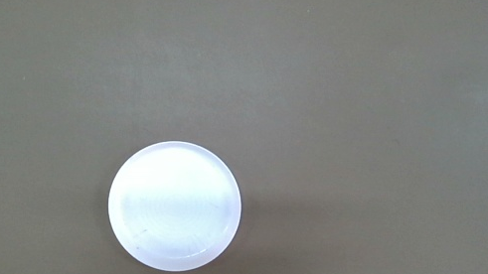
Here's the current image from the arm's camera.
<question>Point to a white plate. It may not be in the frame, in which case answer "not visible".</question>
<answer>(174, 206)</answer>
